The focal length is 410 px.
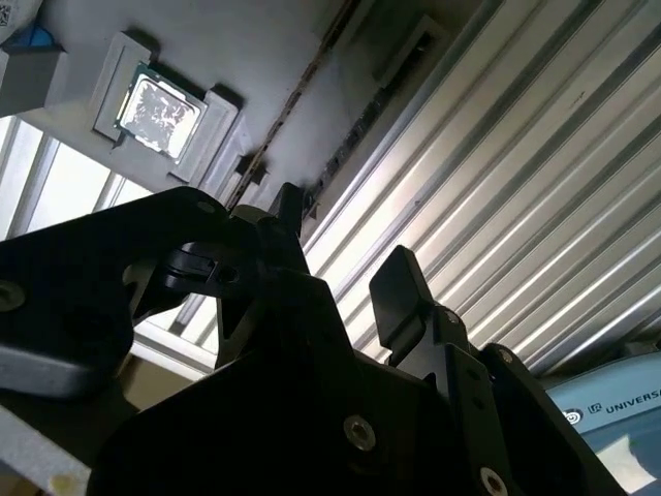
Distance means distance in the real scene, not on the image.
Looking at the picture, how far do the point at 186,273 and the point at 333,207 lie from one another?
0.514 feet

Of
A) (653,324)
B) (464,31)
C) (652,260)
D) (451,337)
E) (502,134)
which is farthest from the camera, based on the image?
(653,324)

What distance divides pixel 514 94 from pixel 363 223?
0.111m

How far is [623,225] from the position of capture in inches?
10.18

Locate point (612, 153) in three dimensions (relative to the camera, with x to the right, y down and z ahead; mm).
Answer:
(165, -55, 236)

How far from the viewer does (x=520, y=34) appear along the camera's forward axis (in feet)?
0.676

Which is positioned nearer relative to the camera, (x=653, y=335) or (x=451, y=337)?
(x=451, y=337)

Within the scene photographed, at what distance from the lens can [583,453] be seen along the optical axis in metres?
0.083

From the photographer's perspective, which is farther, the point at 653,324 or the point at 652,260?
the point at 653,324

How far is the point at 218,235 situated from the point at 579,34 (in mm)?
216

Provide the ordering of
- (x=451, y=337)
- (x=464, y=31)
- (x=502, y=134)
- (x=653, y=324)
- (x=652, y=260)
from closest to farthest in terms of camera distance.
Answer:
(x=451, y=337) < (x=464, y=31) < (x=502, y=134) < (x=652, y=260) < (x=653, y=324)

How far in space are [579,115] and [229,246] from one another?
22.0 centimetres

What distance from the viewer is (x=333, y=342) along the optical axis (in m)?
0.079

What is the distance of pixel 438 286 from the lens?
0.916ft

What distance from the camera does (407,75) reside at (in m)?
0.189

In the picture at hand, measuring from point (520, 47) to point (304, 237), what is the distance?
0.158 m

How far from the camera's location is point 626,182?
24.4 cm

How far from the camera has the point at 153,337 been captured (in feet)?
0.983

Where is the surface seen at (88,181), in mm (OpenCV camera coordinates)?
(-144, -39, 241)

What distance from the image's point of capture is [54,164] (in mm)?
237

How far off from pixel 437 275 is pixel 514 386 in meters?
0.178

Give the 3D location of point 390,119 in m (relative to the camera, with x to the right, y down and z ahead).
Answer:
(0.033, -0.068, 0.218)
